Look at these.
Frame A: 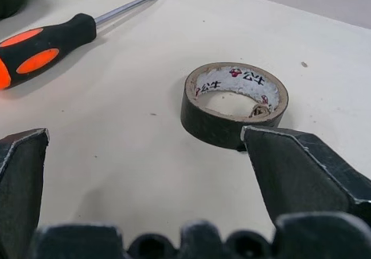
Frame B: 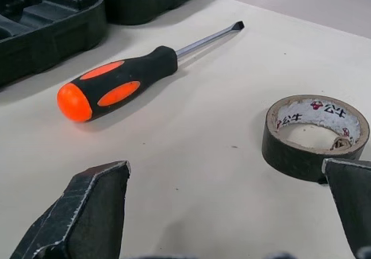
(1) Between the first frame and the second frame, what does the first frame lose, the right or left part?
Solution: left
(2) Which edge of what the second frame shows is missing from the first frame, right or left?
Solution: left
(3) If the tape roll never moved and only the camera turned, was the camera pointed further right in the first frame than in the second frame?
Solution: yes
